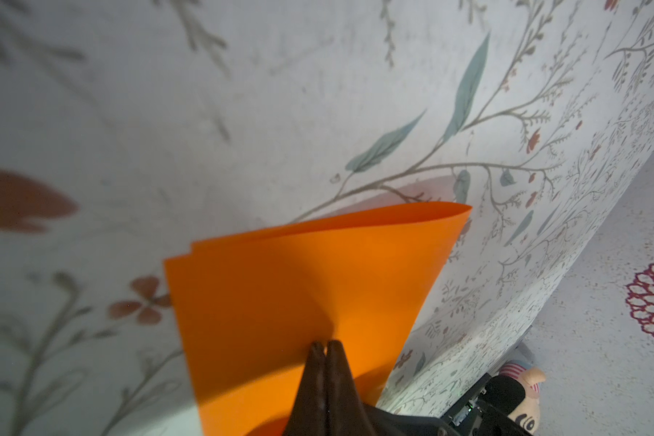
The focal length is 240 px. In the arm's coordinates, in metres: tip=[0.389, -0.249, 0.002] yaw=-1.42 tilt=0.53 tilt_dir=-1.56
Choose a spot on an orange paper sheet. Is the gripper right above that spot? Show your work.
Orange paper sheet: pixel (279, 288)
Going straight down, the gripper lands at: (320, 346)
Gap right in the image ≈ -0.014 m
Gap up in the image ≈ 0.041 m
Image right, in the arm's axes = (cos(yaw), sin(yaw)) = (cos(-1.42), sin(-1.42)) = (0.150, -0.989)
Image up, in the arm's axes = (-sin(yaw), cos(yaw)) = (0.989, 0.150)
Move = gap right · image right + gap up · image up = -0.014 · (0.150, -0.989) + 0.041 · (0.989, 0.150) = (0.038, 0.020) m
Goal = tip + move = (0.389, -0.249) + (0.038, 0.020) = (0.427, -0.229) m
Distance to move = √(0.038² + 0.020²) = 0.043 m
Lined up (within 0.02 m)? 0.043 ≥ 0.02, so no
